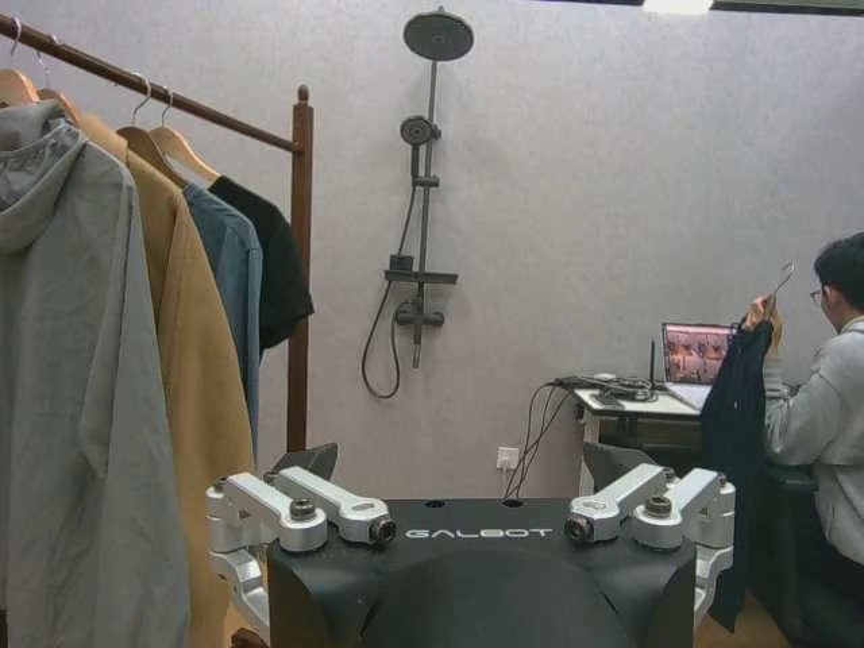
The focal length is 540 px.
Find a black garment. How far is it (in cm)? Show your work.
Pixel: (286, 300)
Edges: (242, 187), (291, 333)
Size in pixels = √((291 - 242)² + (333 - 187)²) = 154 px
Real size ≈ 25.8 cm
Depth = focal length · real size / size in pixels = 540 · 25.8 / 154 = 90.5 cm
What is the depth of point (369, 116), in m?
2.07
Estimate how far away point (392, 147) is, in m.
2.08
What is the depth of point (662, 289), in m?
2.12
